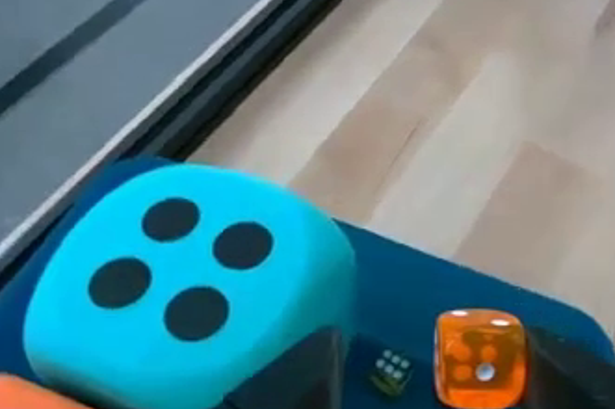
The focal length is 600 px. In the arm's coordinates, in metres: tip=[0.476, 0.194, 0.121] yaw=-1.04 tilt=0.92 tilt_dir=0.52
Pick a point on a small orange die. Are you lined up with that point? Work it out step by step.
Small orange die: at (480, 359)
Spot straight below the gripper: (432, 346)
Error right in the picture ≈ 0.007 m
Error up in the picture ≈ -0.006 m
Picture right, in the arm's axes = (cos(yaw), sin(yaw)) = (cos(-1.04), sin(-1.04)) = (0.506, -0.862)
Picture up, in the arm's axes = (-sin(yaw), cos(yaw)) = (0.862, 0.506)
Move = error right * picture right + error up * picture up = 0.007 * (0.506, -0.862) + (-0.006) * (0.862, 0.506) = (-0.002, -0.009) m
Goal = tip + move = (0.476, 0.194) + (-0.002, -0.009) = (0.474, 0.185) m
Distance to move = sqrt((-0.002)^2 + (-0.009)^2) = 0.009 m
Lined up (within 0.02 m)? 0.009 < 0.02, so yes
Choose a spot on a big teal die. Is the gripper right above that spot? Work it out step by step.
Big teal die: at (199, 274)
Spot straight below the gripper: (432, 346)
Error right in the picture ≈ -0.060 m
Error up in the picture ≈ 0.041 m
Picture right, in the arm's axes = (cos(yaw), sin(yaw)) = (cos(-1.04), sin(-1.04)) = (0.506, -0.862)
Picture up, in the arm's axes = (-sin(yaw), cos(yaw)) = (0.862, 0.506)
Move = error right * picture right + error up * picture up = -0.060 * (0.506, -0.862) + 0.041 * (0.862, 0.506) = (0.005, 0.072) m
Goal = tip + move = (0.476, 0.194) + (0.005, 0.072) = (0.481, 0.266) m
Distance to move = sqrt(0.005^2 + 0.072^2) = 0.072 m
Lined up (within 0.02 m)? 0.072 >= 0.02, so no
